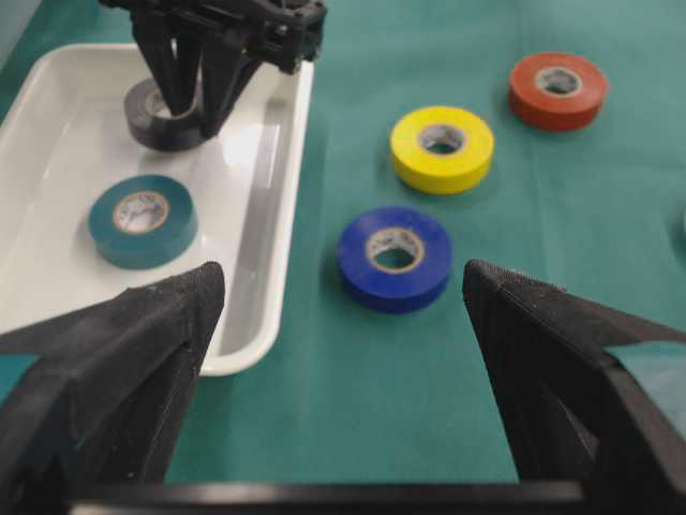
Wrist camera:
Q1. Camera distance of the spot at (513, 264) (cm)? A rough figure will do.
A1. 45 centimeters.

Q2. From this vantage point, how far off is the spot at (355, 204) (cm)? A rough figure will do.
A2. 49 centimeters.

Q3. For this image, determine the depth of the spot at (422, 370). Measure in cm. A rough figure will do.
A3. 41 centimeters.

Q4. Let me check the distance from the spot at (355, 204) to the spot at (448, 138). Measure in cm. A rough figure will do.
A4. 9 centimeters.

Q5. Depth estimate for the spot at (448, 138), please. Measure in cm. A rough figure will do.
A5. 52 centimeters.

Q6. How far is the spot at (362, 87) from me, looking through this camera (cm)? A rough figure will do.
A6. 57 centimeters.

